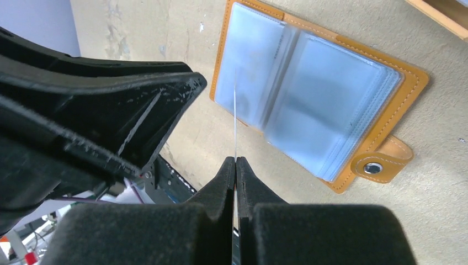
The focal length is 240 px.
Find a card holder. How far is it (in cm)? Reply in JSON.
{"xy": [330, 93], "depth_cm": 16.0}
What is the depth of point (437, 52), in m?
0.125
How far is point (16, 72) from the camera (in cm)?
10.4
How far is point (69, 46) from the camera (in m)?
0.557
